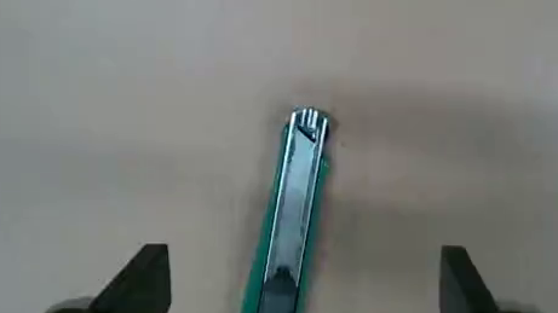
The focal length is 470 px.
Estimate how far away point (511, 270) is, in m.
0.296
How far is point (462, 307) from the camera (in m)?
0.111
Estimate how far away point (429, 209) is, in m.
0.293
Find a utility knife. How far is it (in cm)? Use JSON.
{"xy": [283, 259], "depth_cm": 27.8}
